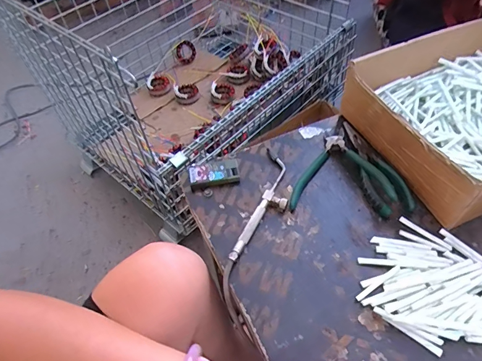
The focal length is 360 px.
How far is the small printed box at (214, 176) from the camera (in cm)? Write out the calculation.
Edges: (188, 178), (238, 169)
True span ~ 6.9 cm
Span in pixels = sqrt((238 - 188)**2 + (178 - 169)**2) = 51 px
Depth = focal length * true span / span in pixels = 360 * 6.9 / 51 = 48.7 cm
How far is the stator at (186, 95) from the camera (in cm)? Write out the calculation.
Edges: (174, 94), (199, 94)
True span ~ 9.2 cm
Span in pixels = 199 - 174 = 25 px
Depth = focal length * true span / span in pixels = 360 * 9.2 / 25 = 132.5 cm
